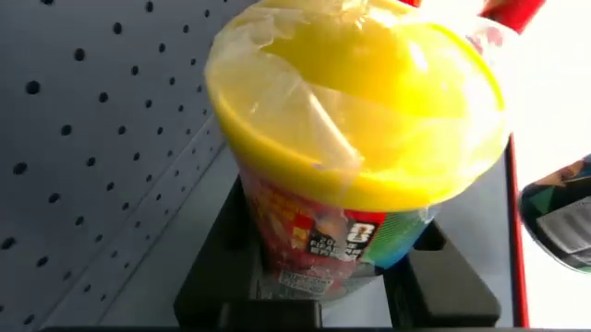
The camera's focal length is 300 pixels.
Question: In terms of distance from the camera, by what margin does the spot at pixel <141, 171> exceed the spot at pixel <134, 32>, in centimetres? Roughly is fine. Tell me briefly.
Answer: 4 centimeters farther.

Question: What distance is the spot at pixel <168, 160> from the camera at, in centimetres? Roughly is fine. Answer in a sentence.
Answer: The camera is 24 centimeters from the spot at pixel <168, 160>.

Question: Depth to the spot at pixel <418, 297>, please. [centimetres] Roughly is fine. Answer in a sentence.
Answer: It's roughly 7 centimeters from the lens.

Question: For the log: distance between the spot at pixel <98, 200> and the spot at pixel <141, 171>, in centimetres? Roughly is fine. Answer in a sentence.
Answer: I get 3 centimeters.

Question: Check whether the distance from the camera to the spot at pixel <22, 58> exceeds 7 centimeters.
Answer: yep

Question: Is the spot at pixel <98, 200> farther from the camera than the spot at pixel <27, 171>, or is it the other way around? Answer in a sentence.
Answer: The more distant is the spot at pixel <98, 200>.

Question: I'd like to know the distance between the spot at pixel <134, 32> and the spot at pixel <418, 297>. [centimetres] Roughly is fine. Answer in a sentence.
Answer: It's about 19 centimeters.

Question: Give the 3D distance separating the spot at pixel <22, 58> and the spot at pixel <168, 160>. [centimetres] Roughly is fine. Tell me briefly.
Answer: Somewhere around 12 centimeters.

